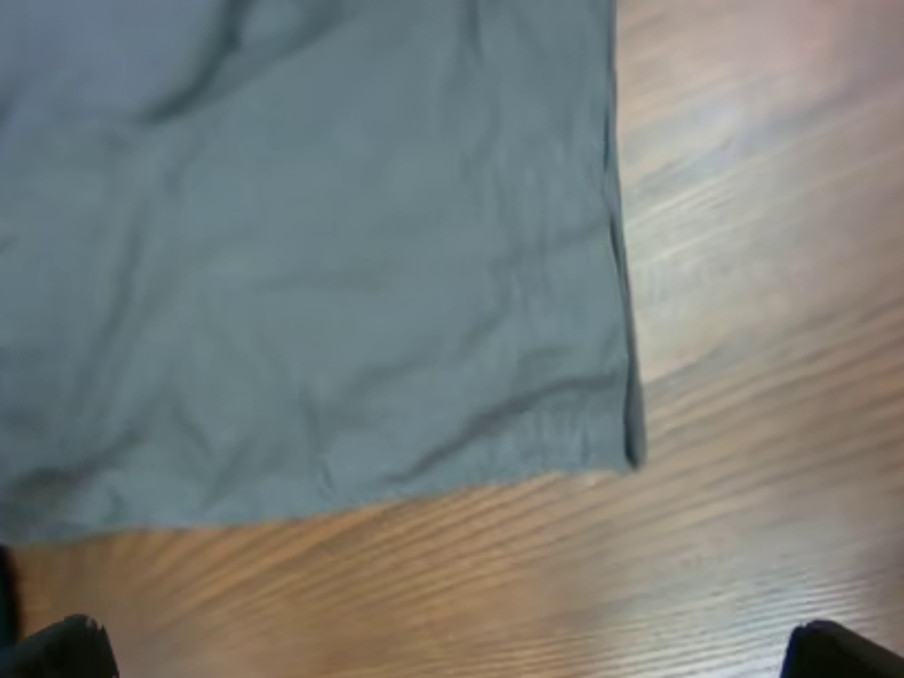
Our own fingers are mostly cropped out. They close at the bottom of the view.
Would lining up on the grey cloth at (x=255, y=206) mean heading right? Write 1 for yes and 0 for no.
Answer:
0
How far is the grey cloth at (x=255, y=206) from where the picture was taken? (Unit: mm) No need to be exact.
Answer:
Depth: 420 mm.
